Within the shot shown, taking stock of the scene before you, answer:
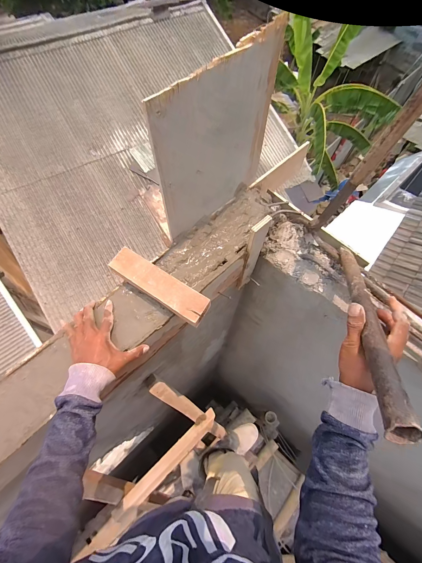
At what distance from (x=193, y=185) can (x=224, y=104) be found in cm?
15.2

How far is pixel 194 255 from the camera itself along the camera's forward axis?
585 mm

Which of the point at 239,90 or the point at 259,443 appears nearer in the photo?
the point at 239,90

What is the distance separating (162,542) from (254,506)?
31.1 centimetres

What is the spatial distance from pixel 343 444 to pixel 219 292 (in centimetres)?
40.2

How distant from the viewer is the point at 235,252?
59.0 centimetres

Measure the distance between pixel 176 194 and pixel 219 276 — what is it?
19.7cm

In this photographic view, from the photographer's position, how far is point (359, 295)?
1.382 feet

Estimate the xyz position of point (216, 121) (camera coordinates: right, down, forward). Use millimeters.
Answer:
(9, -285, 442)

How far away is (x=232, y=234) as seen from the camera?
609mm

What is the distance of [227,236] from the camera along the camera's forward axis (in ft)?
1.99

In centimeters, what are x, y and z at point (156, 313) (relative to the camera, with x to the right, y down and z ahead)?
(-11.6, 6.7, 52.4)

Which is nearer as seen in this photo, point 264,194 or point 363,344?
point 363,344

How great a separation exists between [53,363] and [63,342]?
0.135 feet

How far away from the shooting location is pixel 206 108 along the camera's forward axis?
1.343 ft

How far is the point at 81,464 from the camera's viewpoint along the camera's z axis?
36.3 cm

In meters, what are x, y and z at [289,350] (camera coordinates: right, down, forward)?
(0.450, 0.395, 1.422)

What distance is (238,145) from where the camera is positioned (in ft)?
1.75

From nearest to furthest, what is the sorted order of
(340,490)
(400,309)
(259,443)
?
1. (340,490)
2. (400,309)
3. (259,443)

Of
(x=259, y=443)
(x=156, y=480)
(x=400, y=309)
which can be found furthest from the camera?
(x=259, y=443)

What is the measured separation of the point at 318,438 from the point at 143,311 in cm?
38.0

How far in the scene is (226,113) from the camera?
17.47 inches

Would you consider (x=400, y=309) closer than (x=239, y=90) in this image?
Yes
